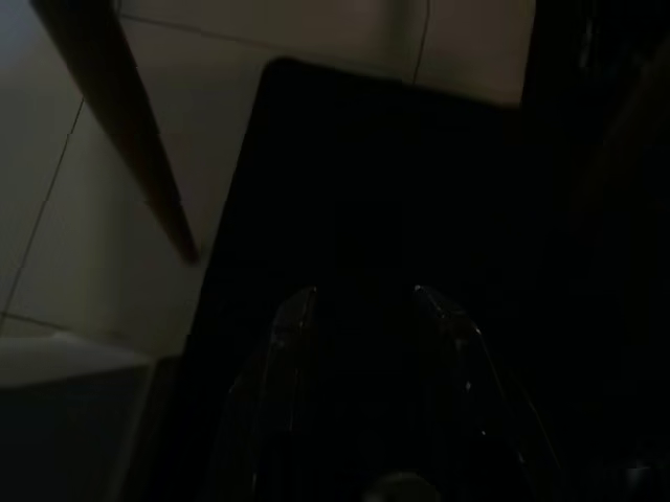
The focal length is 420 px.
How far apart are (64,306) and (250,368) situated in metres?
0.79

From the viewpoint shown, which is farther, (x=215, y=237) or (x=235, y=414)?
(x=215, y=237)

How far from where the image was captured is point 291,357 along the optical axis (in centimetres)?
7.9

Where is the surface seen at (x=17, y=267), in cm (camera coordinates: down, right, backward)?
(2.4, -56.5, -74.1)

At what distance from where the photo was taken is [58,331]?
2.362 feet

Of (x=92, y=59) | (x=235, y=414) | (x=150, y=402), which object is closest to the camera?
(x=235, y=414)

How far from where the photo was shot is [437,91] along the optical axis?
0.81m

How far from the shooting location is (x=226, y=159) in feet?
2.55

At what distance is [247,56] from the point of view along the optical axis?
832 mm

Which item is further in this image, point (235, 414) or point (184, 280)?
point (184, 280)

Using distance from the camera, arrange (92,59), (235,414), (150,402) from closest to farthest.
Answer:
(235,414), (92,59), (150,402)

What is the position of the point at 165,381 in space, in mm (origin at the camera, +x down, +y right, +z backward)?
(205, -275, -678)

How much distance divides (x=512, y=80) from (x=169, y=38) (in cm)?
68.1

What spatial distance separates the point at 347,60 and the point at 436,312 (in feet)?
2.77

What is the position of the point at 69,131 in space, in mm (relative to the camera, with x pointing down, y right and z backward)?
(-231, -505, -792)

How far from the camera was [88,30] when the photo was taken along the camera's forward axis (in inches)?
11.70

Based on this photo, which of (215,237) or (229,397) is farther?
(215,237)

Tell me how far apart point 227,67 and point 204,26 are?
0.12 m

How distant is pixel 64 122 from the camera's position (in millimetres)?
796

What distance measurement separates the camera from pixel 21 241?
748mm

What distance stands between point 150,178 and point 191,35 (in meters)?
0.51

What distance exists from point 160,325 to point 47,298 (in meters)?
0.21

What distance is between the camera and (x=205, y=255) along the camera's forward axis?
2.388 feet
